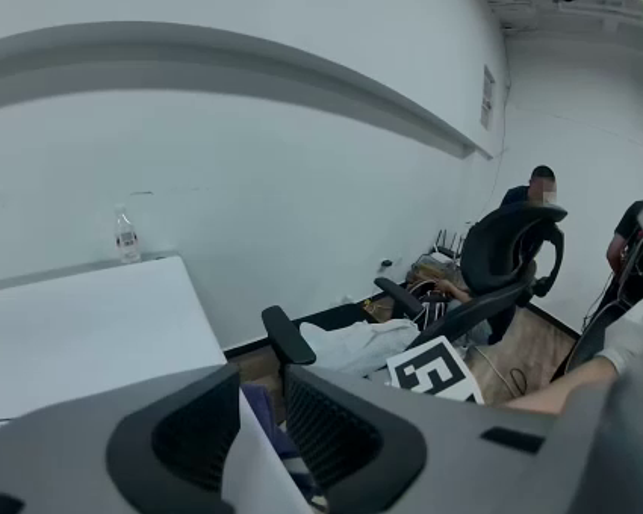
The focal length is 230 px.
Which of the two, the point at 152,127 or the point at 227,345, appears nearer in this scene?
the point at 152,127

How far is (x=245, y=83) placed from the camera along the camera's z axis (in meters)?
0.656

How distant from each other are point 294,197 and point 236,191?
0.899 ft

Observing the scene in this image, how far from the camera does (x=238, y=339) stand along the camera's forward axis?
1164 millimetres

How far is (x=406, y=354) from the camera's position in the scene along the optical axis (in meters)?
0.210

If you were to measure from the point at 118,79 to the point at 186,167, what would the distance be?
0.361m

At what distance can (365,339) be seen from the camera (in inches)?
31.62

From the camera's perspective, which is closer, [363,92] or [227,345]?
[363,92]

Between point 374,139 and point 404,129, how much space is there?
0.293m

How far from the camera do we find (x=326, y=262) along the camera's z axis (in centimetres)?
133.7

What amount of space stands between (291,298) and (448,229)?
1.992m

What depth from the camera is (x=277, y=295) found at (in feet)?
3.955

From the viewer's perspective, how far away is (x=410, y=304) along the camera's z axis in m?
0.997

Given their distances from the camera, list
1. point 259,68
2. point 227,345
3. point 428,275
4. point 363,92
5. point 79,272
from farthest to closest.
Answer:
point 428,275, point 227,345, point 363,92, point 259,68, point 79,272

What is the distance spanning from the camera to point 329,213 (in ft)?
3.871

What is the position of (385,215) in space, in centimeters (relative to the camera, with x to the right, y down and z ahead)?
(41.9, -27.0, 151.8)

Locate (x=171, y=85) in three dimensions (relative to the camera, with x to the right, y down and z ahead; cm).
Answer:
(-42.9, -54.8, 50.7)

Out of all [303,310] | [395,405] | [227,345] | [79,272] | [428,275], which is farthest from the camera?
[428,275]

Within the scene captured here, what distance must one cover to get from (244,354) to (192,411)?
141.6 centimetres

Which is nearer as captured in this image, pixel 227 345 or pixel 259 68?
pixel 259 68

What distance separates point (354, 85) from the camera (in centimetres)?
92.7

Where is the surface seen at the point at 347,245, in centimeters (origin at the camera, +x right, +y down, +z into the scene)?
(15.4, -6.8, 139.1)

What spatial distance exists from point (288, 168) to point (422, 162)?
1118 millimetres
